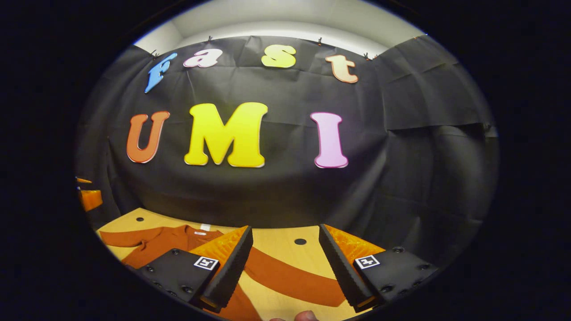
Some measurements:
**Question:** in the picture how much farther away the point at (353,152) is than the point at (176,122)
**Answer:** 17.0 cm

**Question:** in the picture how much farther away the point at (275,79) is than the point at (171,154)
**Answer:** 12.4 cm

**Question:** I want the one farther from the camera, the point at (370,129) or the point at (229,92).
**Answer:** The point at (370,129)

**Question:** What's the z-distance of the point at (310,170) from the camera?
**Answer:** 60.9 cm

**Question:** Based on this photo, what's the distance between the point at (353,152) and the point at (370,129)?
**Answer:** 20.9 cm

